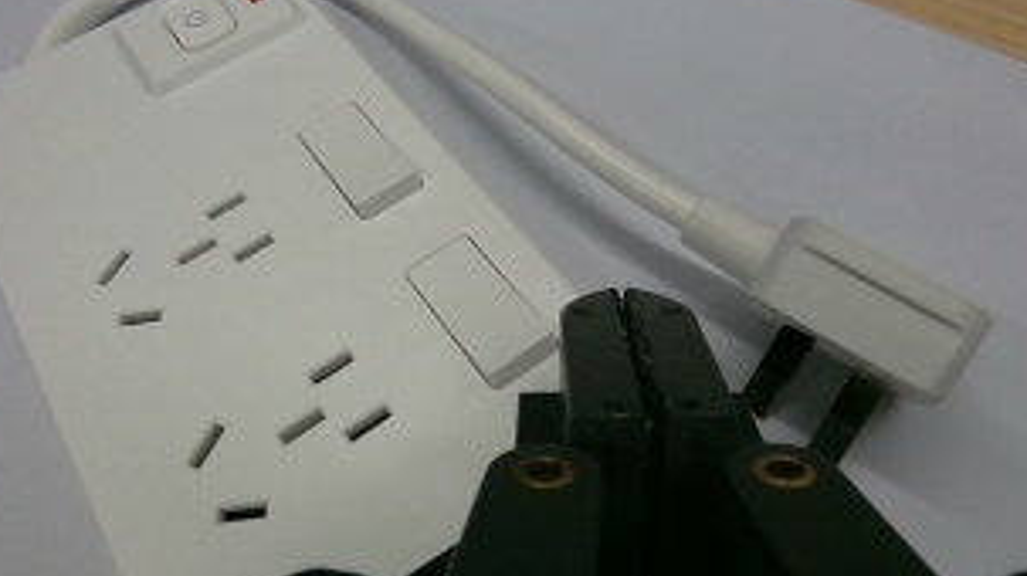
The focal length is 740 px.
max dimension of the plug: 5 cm
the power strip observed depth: 13 cm
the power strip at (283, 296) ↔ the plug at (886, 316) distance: 10 cm
